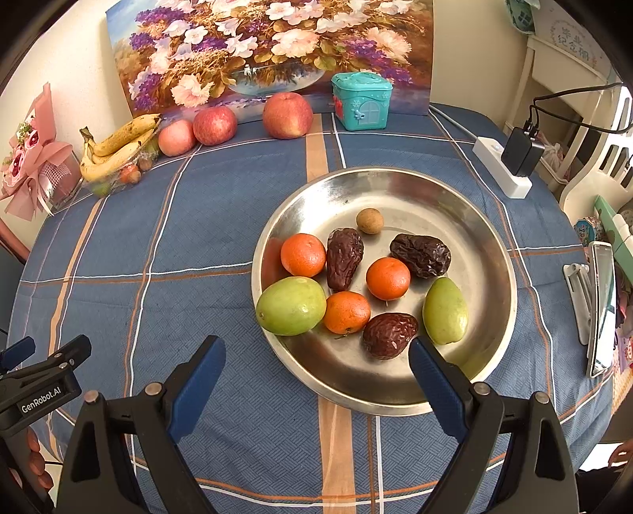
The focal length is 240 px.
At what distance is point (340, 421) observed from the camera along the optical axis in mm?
159

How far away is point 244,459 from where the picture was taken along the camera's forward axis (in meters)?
0.145

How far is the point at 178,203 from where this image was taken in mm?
285

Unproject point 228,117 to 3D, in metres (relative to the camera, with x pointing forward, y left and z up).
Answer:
(0.319, 0.142, 0.252)

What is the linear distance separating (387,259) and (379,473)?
177mm

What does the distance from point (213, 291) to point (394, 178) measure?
221 mm

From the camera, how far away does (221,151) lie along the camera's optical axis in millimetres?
331

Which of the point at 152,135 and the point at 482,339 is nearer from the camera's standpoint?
the point at 482,339

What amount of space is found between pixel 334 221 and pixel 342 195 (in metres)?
0.030

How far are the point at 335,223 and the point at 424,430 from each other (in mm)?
211

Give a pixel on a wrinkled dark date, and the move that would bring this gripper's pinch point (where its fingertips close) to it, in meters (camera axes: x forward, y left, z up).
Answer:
(390,335), offset (0.033, -0.052, -0.009)

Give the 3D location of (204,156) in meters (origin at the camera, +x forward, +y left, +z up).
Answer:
(0.331, 0.179, 0.186)

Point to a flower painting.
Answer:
(272, 51)

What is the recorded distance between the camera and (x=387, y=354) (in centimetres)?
16.3

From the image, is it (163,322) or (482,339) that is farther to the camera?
(163,322)

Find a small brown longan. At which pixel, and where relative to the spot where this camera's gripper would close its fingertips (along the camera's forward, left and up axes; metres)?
(369,220), offset (0.095, -0.050, 0.085)

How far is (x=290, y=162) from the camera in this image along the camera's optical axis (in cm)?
29.2

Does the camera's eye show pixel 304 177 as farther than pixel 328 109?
No

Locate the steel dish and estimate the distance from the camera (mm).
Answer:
(490, 245), 193 mm

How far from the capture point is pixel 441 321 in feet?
0.533

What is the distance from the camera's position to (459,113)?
37.6 centimetres
